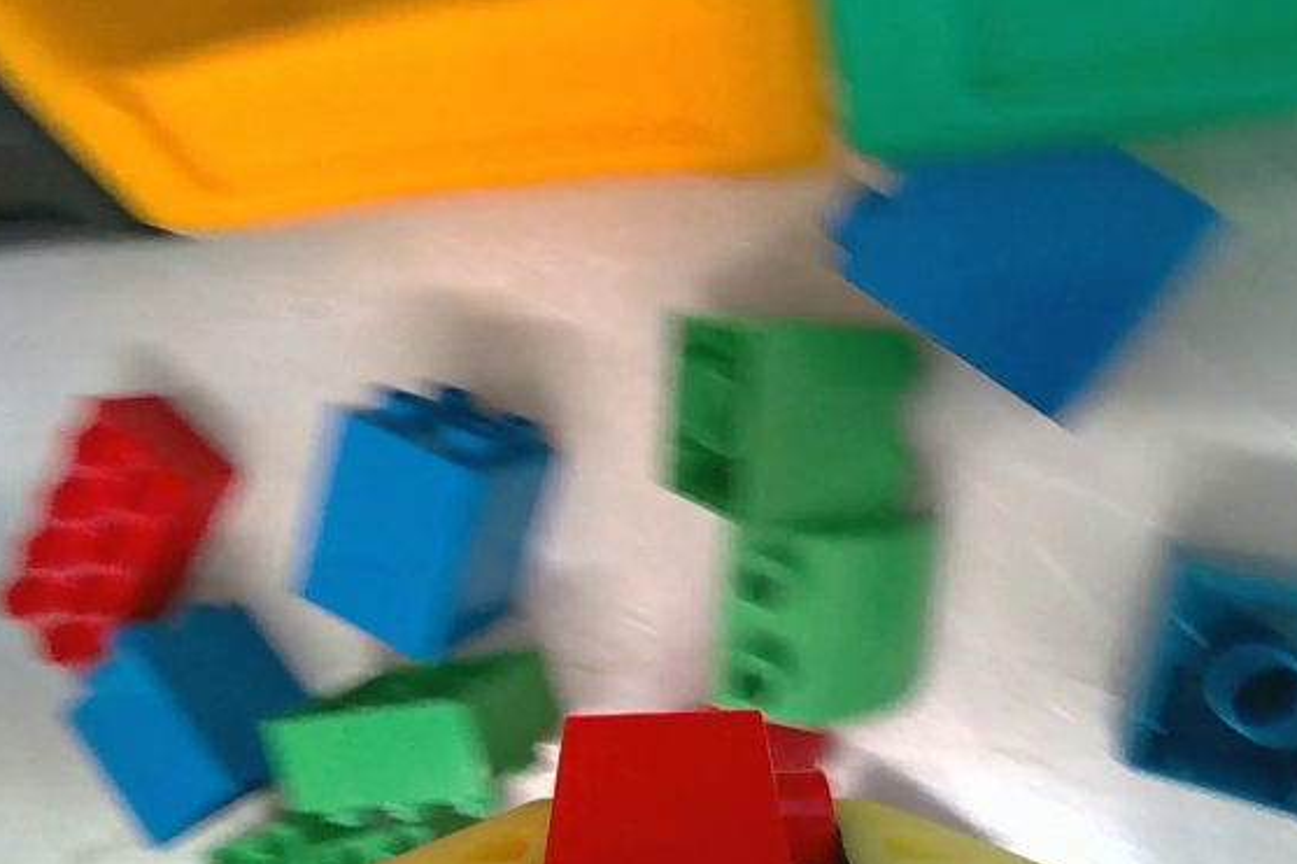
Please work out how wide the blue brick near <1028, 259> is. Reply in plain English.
The breadth of the blue brick near <1028, 259> is about 0.04 m.
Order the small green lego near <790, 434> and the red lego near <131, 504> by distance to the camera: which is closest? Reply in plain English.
In the comparison between the small green lego near <790, 434> and the red lego near <131, 504>, the closer to the camera is the small green lego.
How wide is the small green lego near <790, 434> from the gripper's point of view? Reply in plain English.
To grasp the small green lego near <790, 434>, the gripper must open about 0.04 m.
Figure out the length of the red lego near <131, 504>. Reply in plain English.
The physical length of the red lego near <131, 504> comes to roughly 0.07 m.
